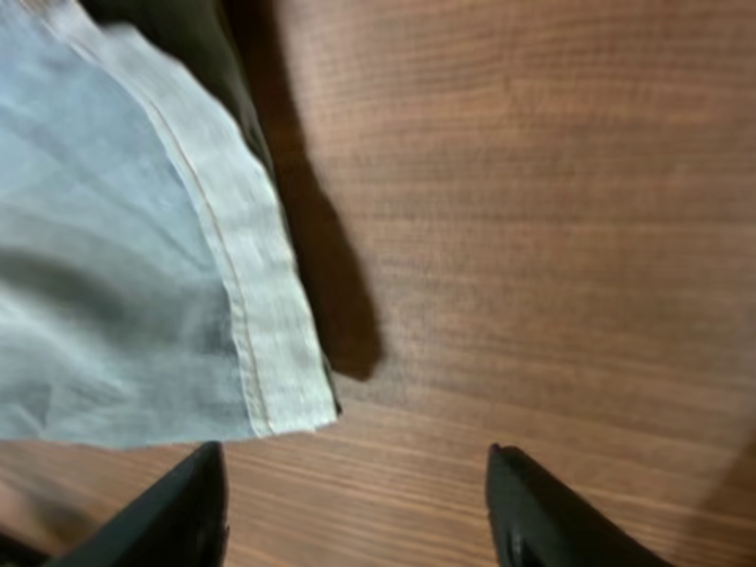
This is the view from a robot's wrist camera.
### sideways and vertical correction to aim the gripper at the cuffed hem @ (255, 268)?
Left: 39 millimetres; up: 2 millimetres.

### tcp to the cuffed hem @ (255, 268) along the approach axis, how far
90 millimetres.

